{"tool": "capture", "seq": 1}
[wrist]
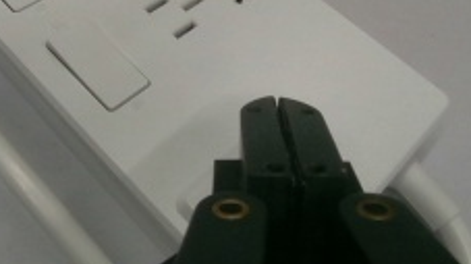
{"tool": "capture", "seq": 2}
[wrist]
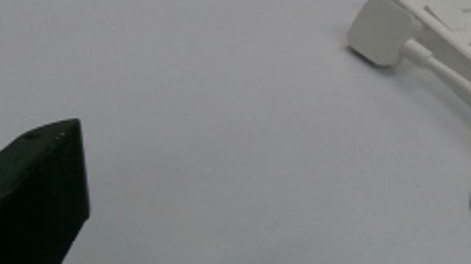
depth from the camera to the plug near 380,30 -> 27.8 centimetres
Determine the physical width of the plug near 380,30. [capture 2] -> 3.3 centimetres
